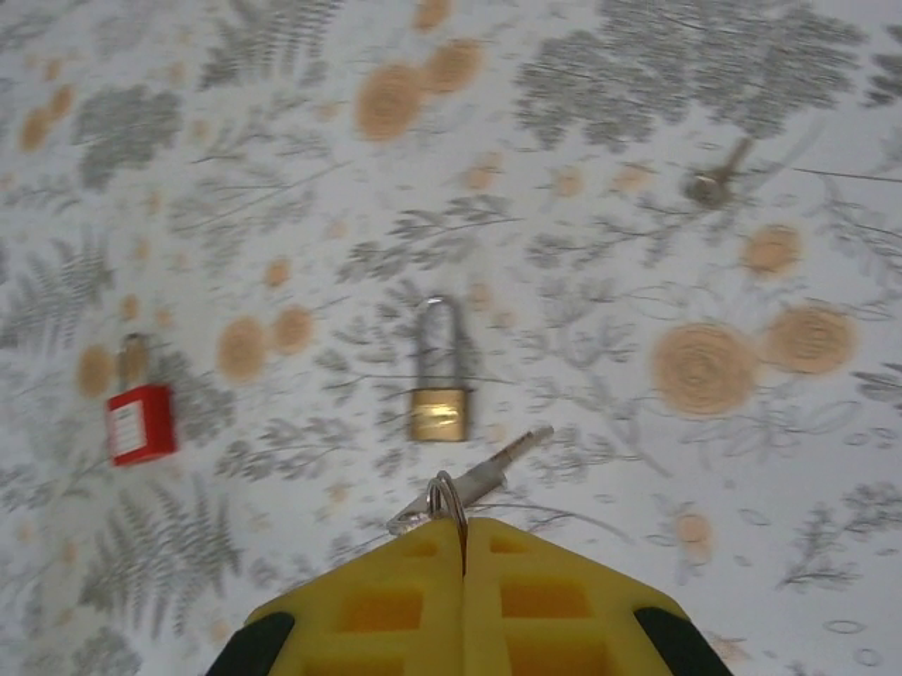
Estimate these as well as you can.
Operator: Suppose the small red padlock @ <138, 411> stays put and the brass-coloured padlock @ <440, 411> gets nudged toward it. Seen from the camera, does the brass-coloured padlock @ <440, 411> slide left or right?
Robot: Left
Operator: If the small red padlock @ <138, 411> shifted slightly right in the frame, would the horizontal distance between the small red padlock @ <138, 411> and the brass-coloured padlock @ <440, 411> shrink?
Robot: Yes
